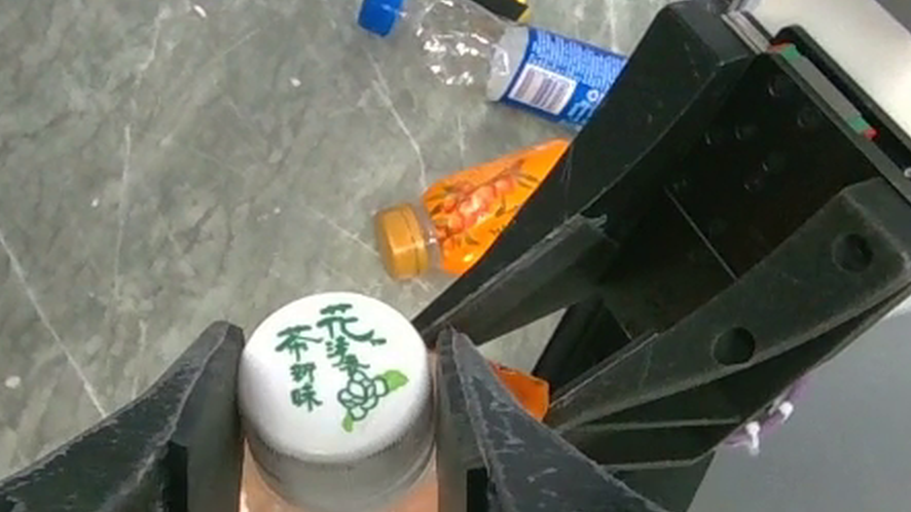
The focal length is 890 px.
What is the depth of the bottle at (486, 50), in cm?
53.7
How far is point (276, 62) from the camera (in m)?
0.515
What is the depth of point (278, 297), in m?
0.479
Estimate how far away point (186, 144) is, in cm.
48.3
